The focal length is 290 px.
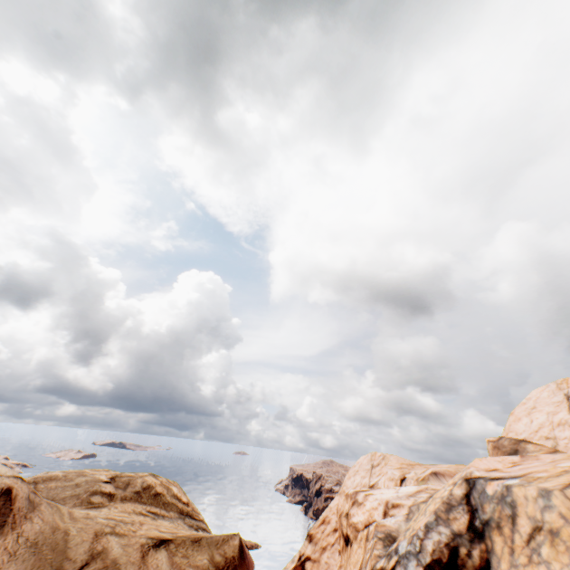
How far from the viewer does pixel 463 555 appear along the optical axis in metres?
16.0

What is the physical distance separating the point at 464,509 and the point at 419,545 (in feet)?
11.4

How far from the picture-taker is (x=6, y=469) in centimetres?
687

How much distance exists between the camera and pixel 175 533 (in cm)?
672

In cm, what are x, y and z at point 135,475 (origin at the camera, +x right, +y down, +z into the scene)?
(-516, 658, 995)

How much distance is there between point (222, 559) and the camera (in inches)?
235

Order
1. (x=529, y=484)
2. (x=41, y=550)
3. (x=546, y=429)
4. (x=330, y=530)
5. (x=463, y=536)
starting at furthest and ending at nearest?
(x=330, y=530), (x=546, y=429), (x=463, y=536), (x=529, y=484), (x=41, y=550)

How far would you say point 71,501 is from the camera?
8.08 metres

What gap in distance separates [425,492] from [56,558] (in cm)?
2734

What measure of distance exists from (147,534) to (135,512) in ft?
7.26

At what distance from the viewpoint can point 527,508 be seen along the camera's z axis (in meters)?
14.6

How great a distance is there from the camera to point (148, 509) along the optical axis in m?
8.43

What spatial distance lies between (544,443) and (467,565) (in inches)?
1106

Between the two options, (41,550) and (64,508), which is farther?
(64,508)

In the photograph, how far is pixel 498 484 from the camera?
16426 mm

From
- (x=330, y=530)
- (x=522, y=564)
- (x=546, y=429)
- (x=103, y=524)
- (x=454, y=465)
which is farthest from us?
(x=330, y=530)

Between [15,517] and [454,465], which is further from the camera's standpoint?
[454,465]

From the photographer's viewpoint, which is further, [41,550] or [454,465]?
[454,465]

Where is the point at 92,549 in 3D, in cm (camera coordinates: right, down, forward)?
(-368, 507, 552)

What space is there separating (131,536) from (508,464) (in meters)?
23.1

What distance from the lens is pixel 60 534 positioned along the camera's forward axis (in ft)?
18.8

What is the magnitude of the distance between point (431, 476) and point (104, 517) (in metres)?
47.1

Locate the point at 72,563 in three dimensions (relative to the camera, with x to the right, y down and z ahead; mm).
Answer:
(-3841, 5043, 5225)
